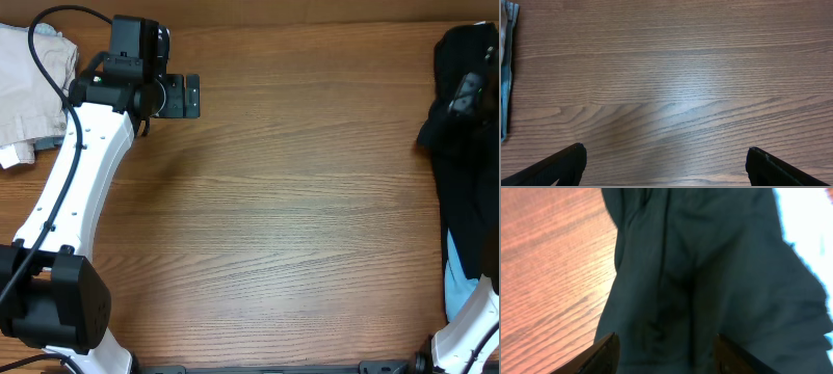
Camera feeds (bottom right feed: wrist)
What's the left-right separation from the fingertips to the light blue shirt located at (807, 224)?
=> Right by 15.1 cm.
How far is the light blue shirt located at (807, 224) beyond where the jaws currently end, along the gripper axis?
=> 11.7 cm.
